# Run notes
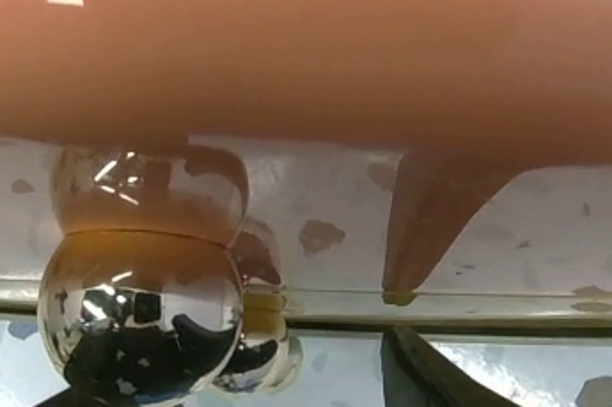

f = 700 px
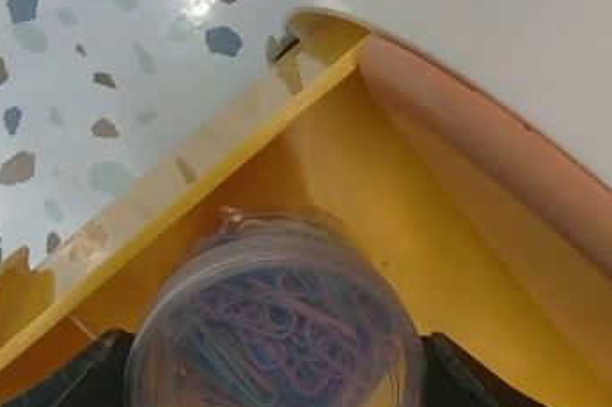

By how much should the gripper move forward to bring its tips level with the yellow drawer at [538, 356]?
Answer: 5.5 cm.
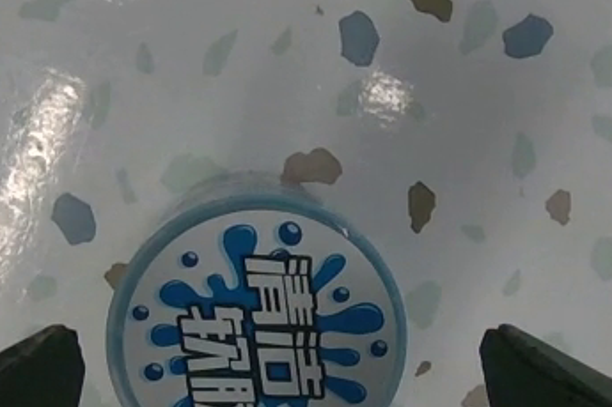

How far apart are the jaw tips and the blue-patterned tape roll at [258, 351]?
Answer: 0.5 cm.
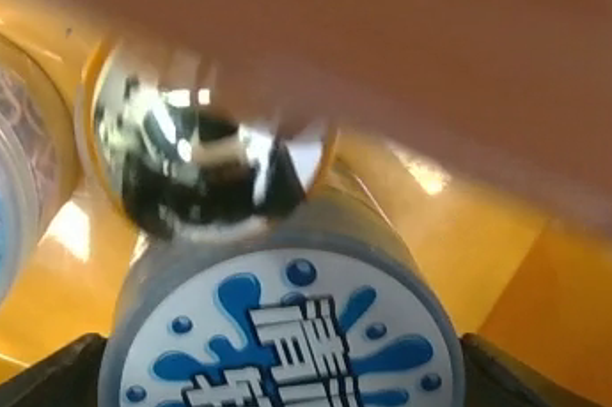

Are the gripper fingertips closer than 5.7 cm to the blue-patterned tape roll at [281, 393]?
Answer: Yes.
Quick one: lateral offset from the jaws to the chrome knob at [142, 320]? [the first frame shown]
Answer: Left 1.3 cm.
